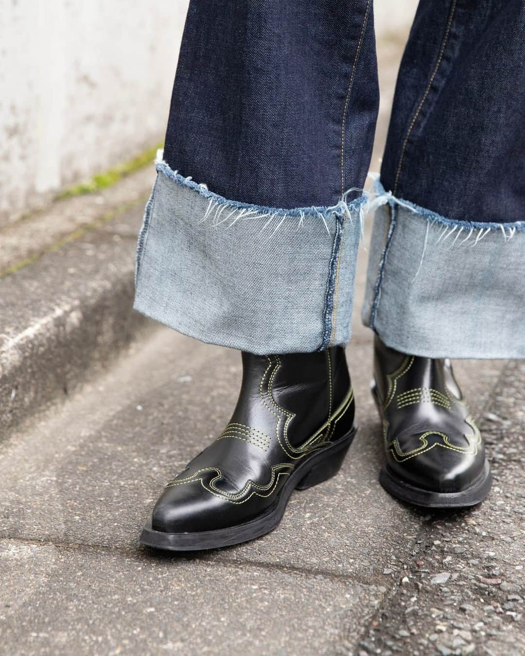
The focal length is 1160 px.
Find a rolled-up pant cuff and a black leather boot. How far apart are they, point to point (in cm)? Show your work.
Rolled-up pant cuff: pixel (246, 269), depth: about 116.8 cm
Black leather boot: pixel (260, 453), depth: about 121.2 cm
Offset across the image: about 19.0 cm
Depth offset = 121.2 - 116.8 = 4.4 cm
Straight-line distance = sqrt(offset across the image^2 + depth offset^2) = sqrt(19.0^2 + 4.4^2) = 19.5 cm
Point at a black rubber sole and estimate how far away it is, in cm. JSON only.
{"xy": [268, 519], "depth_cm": 120.1}
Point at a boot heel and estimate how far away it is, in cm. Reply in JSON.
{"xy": [323, 470], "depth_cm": 130.2}
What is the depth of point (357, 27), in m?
1.13
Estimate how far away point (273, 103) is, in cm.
112.3
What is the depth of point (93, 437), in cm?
140.2
